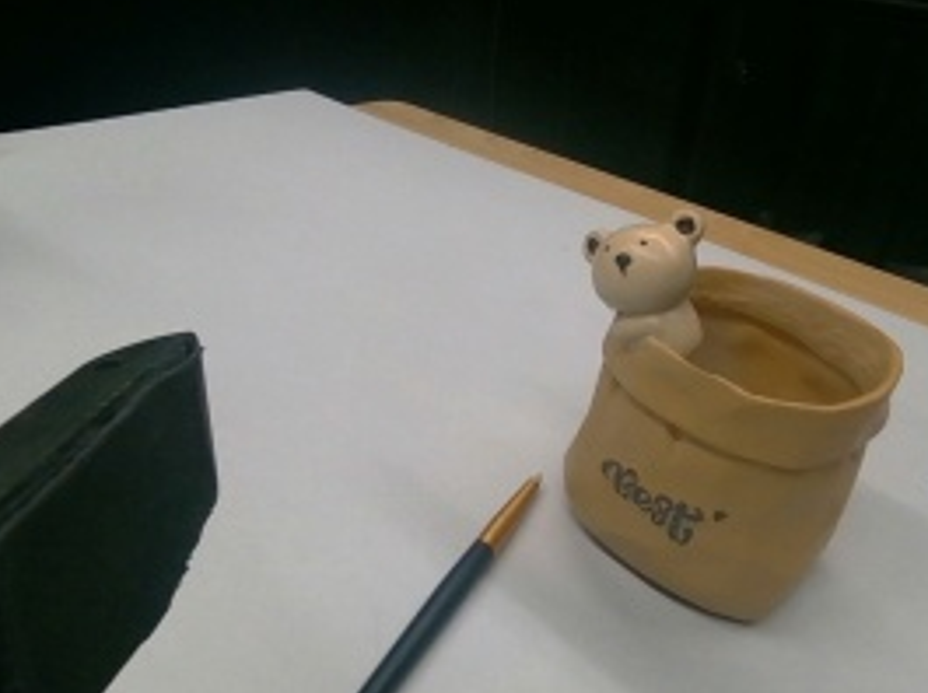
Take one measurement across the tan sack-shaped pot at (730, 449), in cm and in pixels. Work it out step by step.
True size ≈ 9.7 cm
Opposite edges: (607, 547), (777, 281)
Apparent size = sqrt((777 - 607)^2 + (547 - 281)^2) = 316 px
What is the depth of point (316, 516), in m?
0.244
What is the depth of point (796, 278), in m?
0.423
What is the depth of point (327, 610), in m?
0.213
